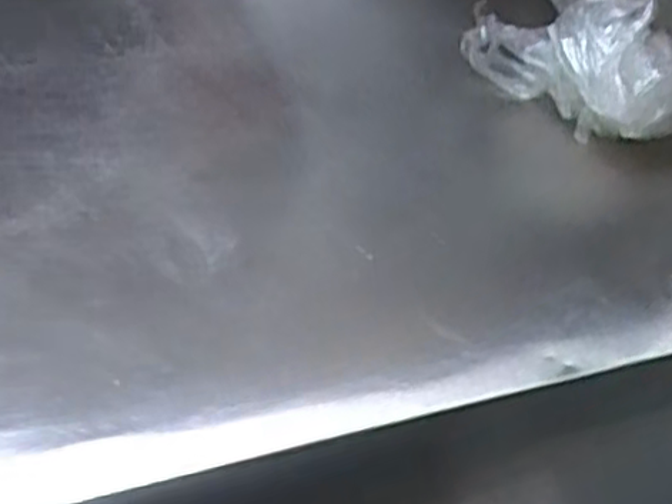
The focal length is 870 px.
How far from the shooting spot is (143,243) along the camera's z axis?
395 mm

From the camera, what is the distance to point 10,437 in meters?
0.318

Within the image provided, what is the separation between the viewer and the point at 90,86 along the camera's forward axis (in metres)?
0.477

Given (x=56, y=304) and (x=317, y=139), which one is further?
(x=317, y=139)

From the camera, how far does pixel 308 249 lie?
40.9 centimetres

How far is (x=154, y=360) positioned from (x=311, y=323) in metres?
0.068

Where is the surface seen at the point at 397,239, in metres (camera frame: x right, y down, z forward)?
(0.031, -0.007, 0.443)

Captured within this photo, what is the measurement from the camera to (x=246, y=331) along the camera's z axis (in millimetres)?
363

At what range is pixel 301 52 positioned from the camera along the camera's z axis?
53.4cm

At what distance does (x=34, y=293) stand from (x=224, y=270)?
81 millimetres

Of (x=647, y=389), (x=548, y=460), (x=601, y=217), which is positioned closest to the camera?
(x=647, y=389)

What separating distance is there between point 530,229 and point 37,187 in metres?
0.268

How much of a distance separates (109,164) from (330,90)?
144 millimetres

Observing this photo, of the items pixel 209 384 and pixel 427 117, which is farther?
pixel 427 117

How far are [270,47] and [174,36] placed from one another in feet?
0.197

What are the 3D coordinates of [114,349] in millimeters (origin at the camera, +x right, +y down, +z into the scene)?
(-88, 39, 348)

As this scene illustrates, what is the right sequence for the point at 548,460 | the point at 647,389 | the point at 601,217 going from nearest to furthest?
the point at 647,389
the point at 548,460
the point at 601,217

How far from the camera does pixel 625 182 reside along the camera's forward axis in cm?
51.5

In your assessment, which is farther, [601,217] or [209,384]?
[601,217]

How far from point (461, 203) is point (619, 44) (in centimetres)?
12.3

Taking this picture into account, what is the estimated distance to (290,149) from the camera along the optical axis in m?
0.474

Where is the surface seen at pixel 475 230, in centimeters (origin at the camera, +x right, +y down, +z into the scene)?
(7.7, -1.2, 48.1)

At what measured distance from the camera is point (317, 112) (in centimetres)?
49.7
